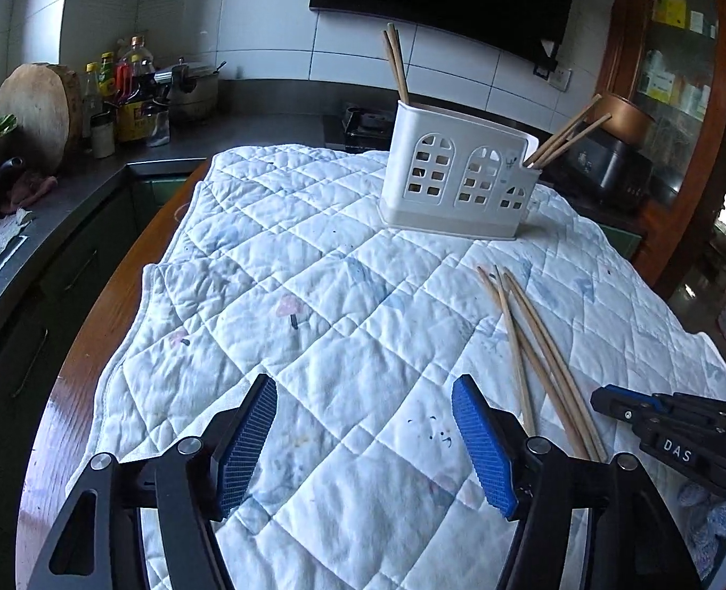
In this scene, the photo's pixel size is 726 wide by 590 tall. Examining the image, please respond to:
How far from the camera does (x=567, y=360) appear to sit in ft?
0.827

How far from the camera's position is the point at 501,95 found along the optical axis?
0.993 meters

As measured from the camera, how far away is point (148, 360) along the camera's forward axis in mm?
192

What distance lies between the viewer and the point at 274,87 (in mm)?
883

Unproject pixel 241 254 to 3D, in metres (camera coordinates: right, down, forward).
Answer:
(-0.116, -0.039, 0.299)

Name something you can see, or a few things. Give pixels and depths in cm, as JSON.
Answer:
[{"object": "counter", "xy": [95, 378], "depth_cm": 17.8}, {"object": "stove", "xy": [361, 122], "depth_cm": 77.8}]

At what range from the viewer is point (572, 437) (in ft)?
0.613

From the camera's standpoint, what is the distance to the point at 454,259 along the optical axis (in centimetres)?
34.7

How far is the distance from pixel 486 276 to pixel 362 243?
135 mm

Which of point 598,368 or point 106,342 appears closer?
point 106,342

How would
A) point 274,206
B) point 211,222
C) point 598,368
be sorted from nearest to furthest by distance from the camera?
point 598,368 → point 211,222 → point 274,206

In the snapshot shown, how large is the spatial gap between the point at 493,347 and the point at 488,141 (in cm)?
21.9

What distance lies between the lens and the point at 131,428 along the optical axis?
0.154m

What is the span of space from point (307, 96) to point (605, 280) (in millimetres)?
986

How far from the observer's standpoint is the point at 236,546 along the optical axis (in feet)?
0.392

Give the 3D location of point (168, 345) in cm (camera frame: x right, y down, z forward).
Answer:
(-14.1, 3.6, 20.7)

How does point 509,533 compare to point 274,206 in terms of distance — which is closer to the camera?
point 509,533

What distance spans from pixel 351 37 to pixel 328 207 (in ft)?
2.760
